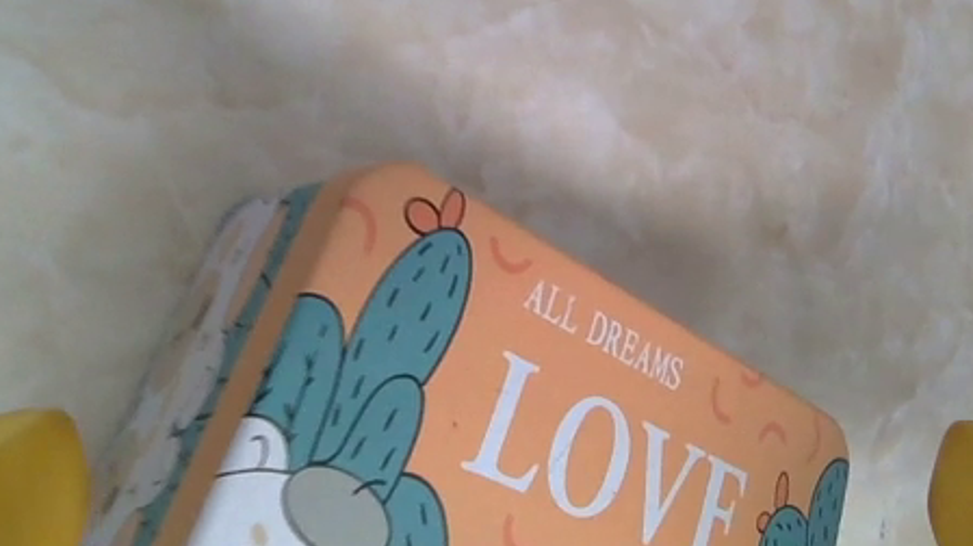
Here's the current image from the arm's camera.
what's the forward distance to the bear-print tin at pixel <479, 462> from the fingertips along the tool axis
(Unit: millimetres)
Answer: 54
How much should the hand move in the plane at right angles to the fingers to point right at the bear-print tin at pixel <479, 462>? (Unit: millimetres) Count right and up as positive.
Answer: (-5, -57)
